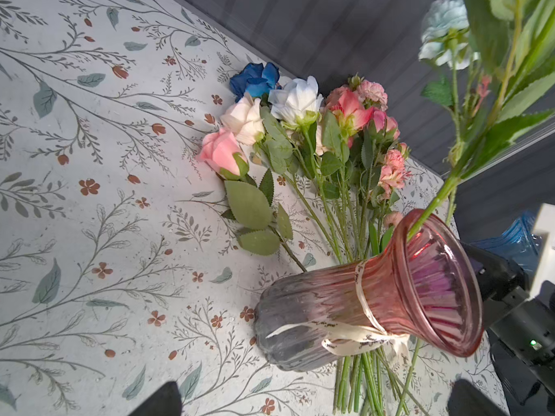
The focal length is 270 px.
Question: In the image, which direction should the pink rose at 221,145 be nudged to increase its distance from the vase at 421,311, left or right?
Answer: left

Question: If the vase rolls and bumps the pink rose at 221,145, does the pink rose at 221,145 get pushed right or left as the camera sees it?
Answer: left

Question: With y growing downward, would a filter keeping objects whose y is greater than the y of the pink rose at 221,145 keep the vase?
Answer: yes

